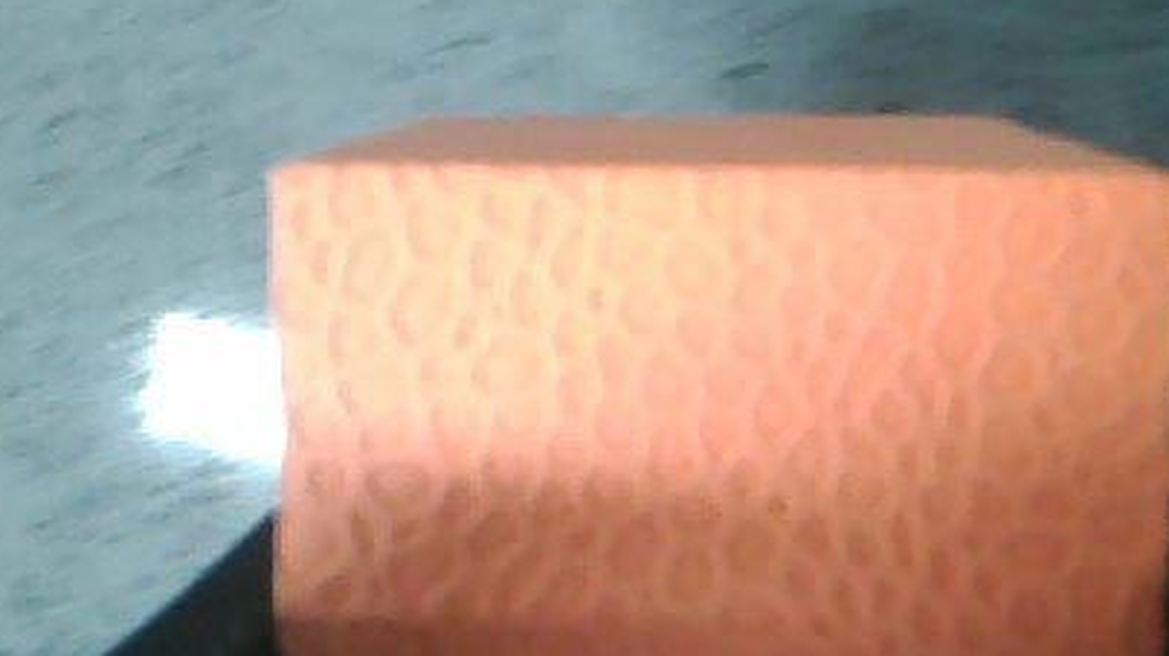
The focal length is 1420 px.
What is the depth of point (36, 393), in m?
0.237
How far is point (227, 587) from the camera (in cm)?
9.5
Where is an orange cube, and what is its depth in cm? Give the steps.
Location: (726, 515)
Endpoints: (279, 515), (1167, 515)
Size in the image = 1167 - 279 = 888 px
True size ≈ 5.8 cm
Depth = focal length × true size / size in the image = 1420 × 5.8 / 888 = 9.3 cm
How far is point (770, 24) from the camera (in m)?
0.219
